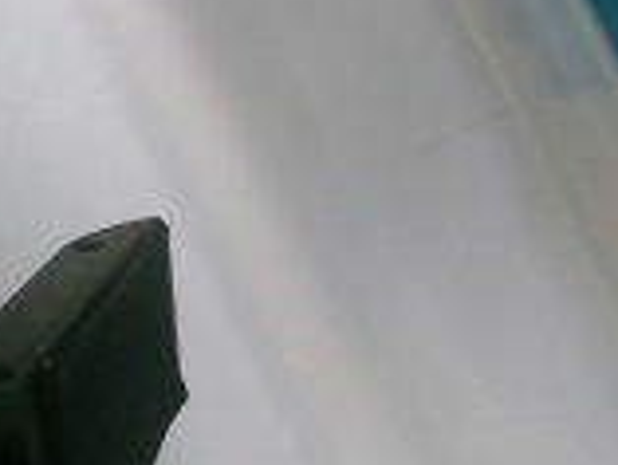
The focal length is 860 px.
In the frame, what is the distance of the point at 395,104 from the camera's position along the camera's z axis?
1.009 feet

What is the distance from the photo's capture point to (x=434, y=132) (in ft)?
1.01

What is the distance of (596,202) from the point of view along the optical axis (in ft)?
0.99

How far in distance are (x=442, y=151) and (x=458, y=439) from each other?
106 millimetres

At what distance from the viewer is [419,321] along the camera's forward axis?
0.31 m

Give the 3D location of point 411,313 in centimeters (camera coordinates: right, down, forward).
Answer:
(3.8, 3.0, 31.1)

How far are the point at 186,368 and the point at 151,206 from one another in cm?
6.0

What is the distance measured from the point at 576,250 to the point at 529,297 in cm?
2.4

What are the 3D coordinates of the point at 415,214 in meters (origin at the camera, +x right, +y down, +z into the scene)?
(0.039, -0.006, 0.309)

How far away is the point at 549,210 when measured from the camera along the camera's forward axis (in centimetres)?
30.4

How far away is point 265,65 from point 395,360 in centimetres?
11.7

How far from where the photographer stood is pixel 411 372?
31.1 centimetres

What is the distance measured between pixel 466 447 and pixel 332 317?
0.07 metres

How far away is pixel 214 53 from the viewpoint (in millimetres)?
313

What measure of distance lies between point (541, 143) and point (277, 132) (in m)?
0.10

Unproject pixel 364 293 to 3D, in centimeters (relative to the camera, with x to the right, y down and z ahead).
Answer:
(2.1, 2.2, 31.2)

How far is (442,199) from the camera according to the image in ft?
1.01

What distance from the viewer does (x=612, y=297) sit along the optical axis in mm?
303
